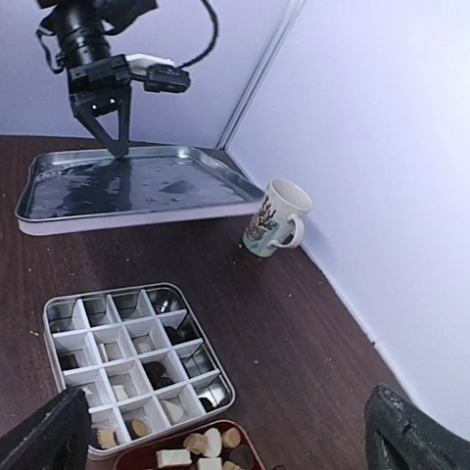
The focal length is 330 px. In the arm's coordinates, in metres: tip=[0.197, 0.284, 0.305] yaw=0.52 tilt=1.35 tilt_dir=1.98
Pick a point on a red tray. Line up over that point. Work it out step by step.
Red tray: pixel (141, 457)
Going straight down, the gripper lands: below the image
Gap right in the image ≈ 0.032 m
Gap up in the image ≈ 0.046 m
Image right, in the arm's axes = (cos(yaw), sin(yaw)) = (cos(0.52), sin(0.52)) = (0.868, 0.497)
Image up, in the arm's axes = (-sin(yaw), cos(yaw)) = (-0.497, 0.868)
Move = gap right × image right + gap up × image up = 0.032 × (0.868, 0.497) + 0.046 × (-0.497, 0.868) = (0.005, 0.056) m
New position = tip + move = (0.197, 0.284) + (0.005, 0.056) = (0.202, 0.340) m
Length of the move = √(0.005² + 0.056²) = 0.056 m
Already lined up (within 0.02 m)? 0.056 ≥ 0.02, so no
